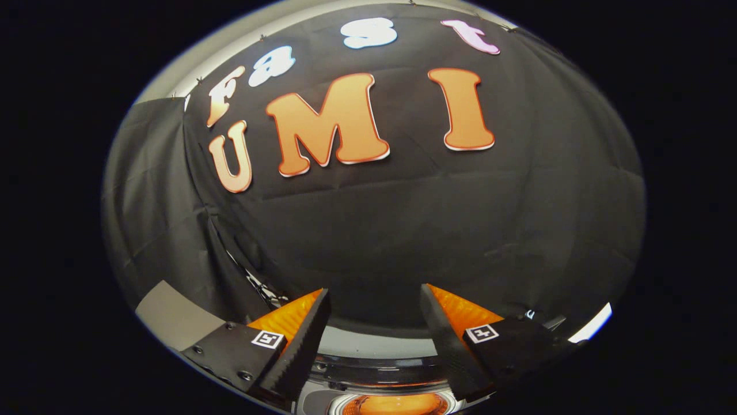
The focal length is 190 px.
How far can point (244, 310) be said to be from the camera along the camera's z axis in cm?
86.1

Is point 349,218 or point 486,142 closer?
point 486,142

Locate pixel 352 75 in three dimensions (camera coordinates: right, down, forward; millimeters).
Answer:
(-70, -497, 434)

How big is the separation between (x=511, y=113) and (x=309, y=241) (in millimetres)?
927

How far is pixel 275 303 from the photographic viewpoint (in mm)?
1079

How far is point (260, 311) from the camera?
3.087 ft

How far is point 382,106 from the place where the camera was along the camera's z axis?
46.7 cm

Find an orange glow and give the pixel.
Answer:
(394, 404)

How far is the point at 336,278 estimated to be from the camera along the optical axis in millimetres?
764

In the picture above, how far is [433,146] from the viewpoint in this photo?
49.2 centimetres

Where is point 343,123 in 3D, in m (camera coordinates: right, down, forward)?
(-0.092, -0.302, 0.500)

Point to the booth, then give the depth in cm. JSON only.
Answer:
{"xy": [402, 230], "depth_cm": 60.5}

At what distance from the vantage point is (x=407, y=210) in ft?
1.89

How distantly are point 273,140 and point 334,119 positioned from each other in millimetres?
243

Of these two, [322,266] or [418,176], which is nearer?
[418,176]

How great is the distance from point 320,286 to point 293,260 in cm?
20.4

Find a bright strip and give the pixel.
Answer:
(593, 323)

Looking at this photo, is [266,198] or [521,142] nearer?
[521,142]

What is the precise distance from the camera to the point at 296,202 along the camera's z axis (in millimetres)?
629

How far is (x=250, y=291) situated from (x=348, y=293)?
719mm
